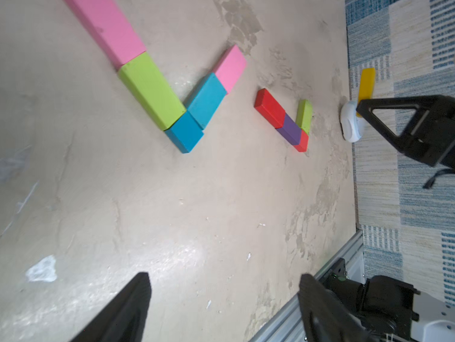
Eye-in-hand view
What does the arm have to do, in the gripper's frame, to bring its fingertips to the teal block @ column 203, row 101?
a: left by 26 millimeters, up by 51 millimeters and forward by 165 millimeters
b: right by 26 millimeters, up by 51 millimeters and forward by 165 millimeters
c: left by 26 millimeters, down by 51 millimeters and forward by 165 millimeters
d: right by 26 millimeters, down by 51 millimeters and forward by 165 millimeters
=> a: left by 26 millimeters, up by 51 millimeters and forward by 165 millimeters
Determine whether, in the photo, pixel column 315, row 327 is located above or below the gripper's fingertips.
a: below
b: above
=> a: below
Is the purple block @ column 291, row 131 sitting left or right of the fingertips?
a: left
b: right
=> b: right
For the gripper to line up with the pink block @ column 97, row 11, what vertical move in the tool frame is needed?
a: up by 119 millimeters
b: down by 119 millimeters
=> a: up by 119 millimeters
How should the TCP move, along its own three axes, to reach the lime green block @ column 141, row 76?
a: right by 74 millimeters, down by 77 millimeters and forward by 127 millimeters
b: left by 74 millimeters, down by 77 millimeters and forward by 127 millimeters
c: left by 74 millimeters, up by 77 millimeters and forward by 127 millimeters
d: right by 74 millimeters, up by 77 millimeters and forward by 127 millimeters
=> c: left by 74 millimeters, up by 77 millimeters and forward by 127 millimeters
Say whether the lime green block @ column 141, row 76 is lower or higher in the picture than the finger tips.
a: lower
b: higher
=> b: higher
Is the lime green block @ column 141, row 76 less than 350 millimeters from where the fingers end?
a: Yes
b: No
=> a: Yes
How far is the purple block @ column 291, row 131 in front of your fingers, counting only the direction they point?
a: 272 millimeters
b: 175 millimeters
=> a: 272 millimeters
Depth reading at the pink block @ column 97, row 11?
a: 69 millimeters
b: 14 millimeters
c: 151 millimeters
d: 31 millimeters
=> c: 151 millimeters
